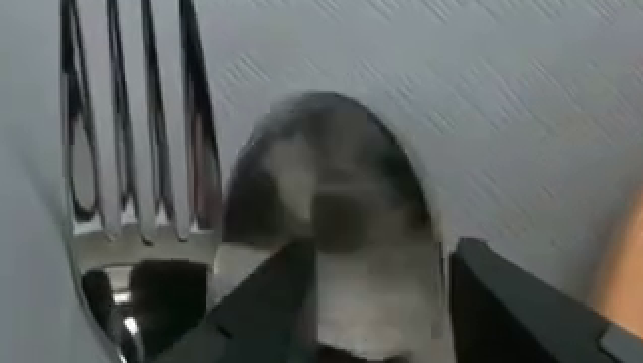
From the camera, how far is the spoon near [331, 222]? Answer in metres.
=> About 0.126 m.
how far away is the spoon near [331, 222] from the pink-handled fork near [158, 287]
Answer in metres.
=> About 0.035 m.
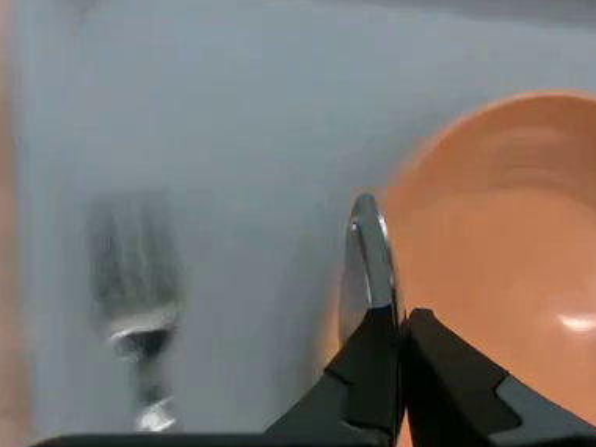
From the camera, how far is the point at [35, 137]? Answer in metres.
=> About 0.205 m.
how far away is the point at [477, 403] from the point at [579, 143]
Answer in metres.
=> About 0.228 m.
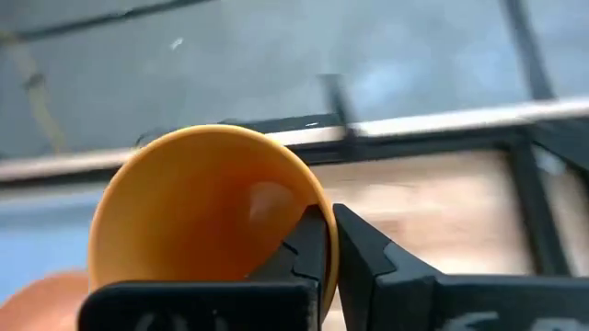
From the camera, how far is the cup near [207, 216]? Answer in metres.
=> About 0.143 m.
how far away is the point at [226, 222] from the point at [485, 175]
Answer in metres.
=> About 0.255 m.
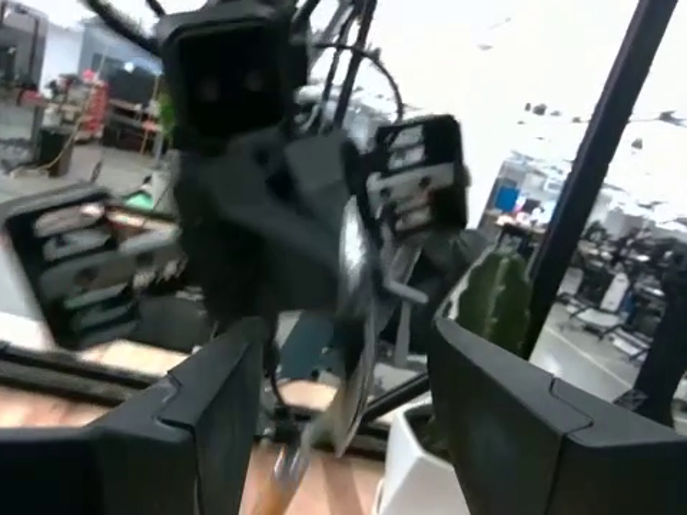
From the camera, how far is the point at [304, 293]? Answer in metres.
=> About 0.181 m.
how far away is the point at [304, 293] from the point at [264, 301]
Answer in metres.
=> About 0.017 m.
